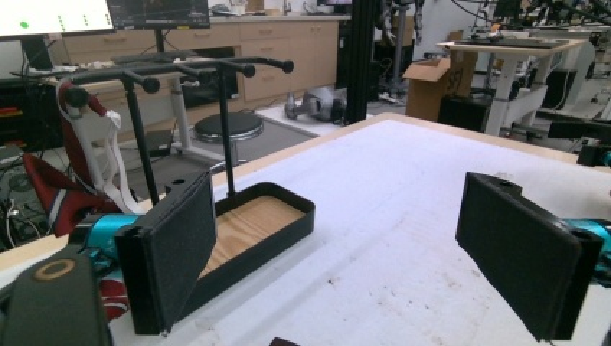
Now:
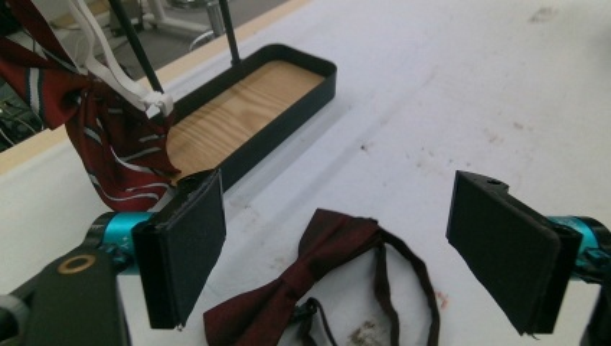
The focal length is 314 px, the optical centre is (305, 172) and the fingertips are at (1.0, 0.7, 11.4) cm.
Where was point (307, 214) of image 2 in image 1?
[265, 342]
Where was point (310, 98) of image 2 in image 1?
[289, 231]
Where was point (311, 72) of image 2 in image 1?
[295, 208]
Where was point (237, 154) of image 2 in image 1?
[212, 275]
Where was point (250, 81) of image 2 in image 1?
[240, 211]
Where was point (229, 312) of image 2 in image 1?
out of view
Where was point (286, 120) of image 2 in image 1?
[264, 248]
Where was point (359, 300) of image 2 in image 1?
out of view
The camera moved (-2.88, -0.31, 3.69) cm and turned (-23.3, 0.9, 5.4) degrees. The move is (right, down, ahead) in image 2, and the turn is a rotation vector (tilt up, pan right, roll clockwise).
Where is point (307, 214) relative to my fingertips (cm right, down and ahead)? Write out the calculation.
Same point in image 1: (265, 342)
Lens distortion: small
With the camera's turn undone = (265, 342) rotated by (23.3, -0.9, -5.4) degrees = (274, 203)
Parallax in x = 274 - 307 = -33 px
Pixels from centre = 274 - 305 = -31 px
Depth = (focal length * move right - pixels from centre * move ahead) / parallax = (314 * (-2.88) - (-31) * 3.69) / (-33) = (-904.32 - (-114.39)) / (-33) = -789.93 / (-33) = 23.9 cm
Right of the camera = (x - centre x) * depth / focal length = (307 - 305) * 23.9 / 314 = 0.2 cm
Down from the camera = (y - centre y) * depth / focal length = (214 - 172) * 23.9 / 314 = 3.2 cm
Offset = (right, down, depth) - fingertips = (0.2, 3.2, 23.9) - (1.0, 0.7, 11.4) = (-0.8, 2.5, 12.5) cm
Would closing now pinch that exact spot? no
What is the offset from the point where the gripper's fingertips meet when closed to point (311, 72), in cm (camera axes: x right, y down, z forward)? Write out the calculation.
Same point in image 1: (295, 208)
Lens distortion: small
With the camera's turn undone = (295, 208) rotated by (23.3, -0.9, -5.4) degrees = (287, 79)
Parallax in x = 287 - 311 = -24 px
Pixels from centre = 287 - 305 = -18 px
Depth = (focal length * move right - pixels from centre * move ahead) / parallax = (314 * (-2.88) - (-18) * 3.69) / (-24) = (-904.32 - (-66.42)) / (-24) = -837.9 / (-24) = 34.9 cm
Right of the camera = (x - centre x) * depth / focal length = (311 - 305) * 34.9 / 314 = 0.7 cm
Down from the camera = (y - centre y) * depth / focal length = (72 - 172) * 34.9 / 314 = -11.1 cm
Offset = (right, down, depth) - fingertips = (0.7, -11.1, 34.9) - (1.0, 0.7, 11.4) = (-0.3, -11.8, 23.5) cm
Would closing now pinch that exact spot? no
